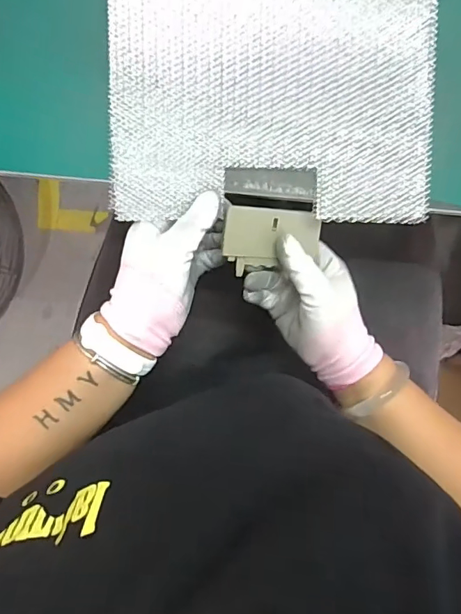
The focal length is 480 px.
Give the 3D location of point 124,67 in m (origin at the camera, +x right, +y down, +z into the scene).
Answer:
(-0.080, -0.182, 0.361)

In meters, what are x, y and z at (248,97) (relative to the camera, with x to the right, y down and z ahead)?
(0.014, -0.164, 0.373)

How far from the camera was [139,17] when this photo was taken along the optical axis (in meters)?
0.358

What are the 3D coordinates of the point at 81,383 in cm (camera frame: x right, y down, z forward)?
(-11.5, 5.9, 36.8)

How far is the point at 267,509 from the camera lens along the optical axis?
253mm

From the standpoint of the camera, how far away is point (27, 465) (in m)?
0.361

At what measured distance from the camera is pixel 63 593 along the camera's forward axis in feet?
0.689

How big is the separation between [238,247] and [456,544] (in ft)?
0.822

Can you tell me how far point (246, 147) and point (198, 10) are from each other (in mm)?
107

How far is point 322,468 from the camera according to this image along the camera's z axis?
28.1 cm

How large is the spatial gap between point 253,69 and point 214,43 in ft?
0.115

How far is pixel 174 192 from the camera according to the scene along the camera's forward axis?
0.383 m

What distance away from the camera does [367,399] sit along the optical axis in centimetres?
41.1

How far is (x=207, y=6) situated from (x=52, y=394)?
0.320 metres

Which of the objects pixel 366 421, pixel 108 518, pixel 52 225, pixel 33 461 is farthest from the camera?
pixel 52 225

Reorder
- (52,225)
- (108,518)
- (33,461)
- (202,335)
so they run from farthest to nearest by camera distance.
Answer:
1. (52,225)
2. (202,335)
3. (33,461)
4. (108,518)

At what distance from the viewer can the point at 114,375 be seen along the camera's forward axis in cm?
37.7

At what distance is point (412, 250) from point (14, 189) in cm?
84.5

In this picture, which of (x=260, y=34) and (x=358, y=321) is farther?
(x=358, y=321)

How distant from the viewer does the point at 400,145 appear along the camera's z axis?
0.381m

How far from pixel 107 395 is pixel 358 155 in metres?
0.279

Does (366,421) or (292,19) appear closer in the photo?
(292,19)

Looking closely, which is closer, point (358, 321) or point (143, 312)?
point (143, 312)
